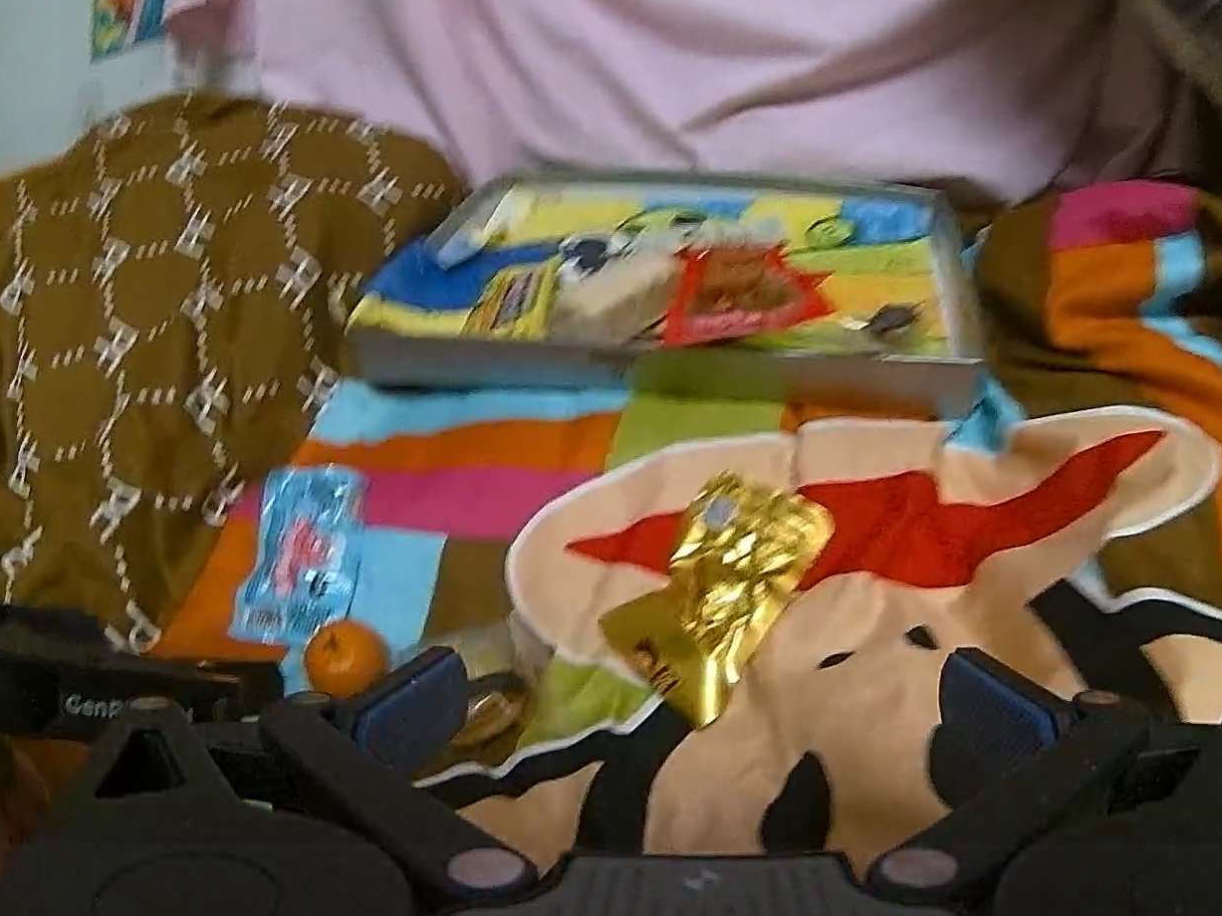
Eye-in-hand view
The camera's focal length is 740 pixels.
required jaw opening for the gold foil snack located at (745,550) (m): 0.05
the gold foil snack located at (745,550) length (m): 0.10
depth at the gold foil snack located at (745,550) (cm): 31
